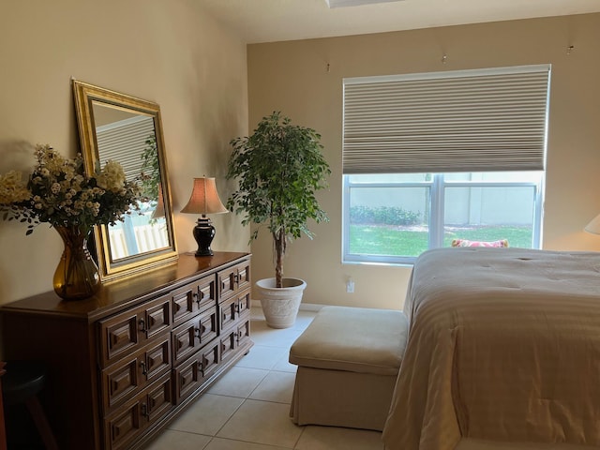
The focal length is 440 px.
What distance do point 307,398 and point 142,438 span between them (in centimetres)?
83

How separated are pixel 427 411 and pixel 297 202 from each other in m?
2.26

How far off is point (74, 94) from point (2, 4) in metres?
0.48

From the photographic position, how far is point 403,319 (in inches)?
108

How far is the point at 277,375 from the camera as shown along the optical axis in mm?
2955

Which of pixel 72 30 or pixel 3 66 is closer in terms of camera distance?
pixel 3 66

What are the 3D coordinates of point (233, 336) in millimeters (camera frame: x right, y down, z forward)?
(-463, 779, 3070)

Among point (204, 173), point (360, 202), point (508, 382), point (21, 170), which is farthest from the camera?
point (360, 202)

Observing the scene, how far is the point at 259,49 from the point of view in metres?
4.32

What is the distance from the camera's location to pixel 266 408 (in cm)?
253

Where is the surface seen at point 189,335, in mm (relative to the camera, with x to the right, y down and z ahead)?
(-627, 627, 2492)

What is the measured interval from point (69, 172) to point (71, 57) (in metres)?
0.78

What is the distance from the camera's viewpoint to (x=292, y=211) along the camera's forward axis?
3.76 metres

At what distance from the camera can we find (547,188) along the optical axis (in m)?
3.79

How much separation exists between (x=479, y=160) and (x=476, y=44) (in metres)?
1.00

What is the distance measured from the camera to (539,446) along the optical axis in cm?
167

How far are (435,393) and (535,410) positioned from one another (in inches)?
14.8

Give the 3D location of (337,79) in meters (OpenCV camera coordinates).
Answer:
(0.35, -1.38, 4.16)

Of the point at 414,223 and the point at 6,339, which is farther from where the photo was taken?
the point at 414,223

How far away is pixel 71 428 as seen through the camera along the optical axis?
182 centimetres

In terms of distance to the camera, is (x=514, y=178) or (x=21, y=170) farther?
(x=514, y=178)

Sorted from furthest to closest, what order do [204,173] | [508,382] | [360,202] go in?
[360,202]
[204,173]
[508,382]

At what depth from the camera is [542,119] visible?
149 inches
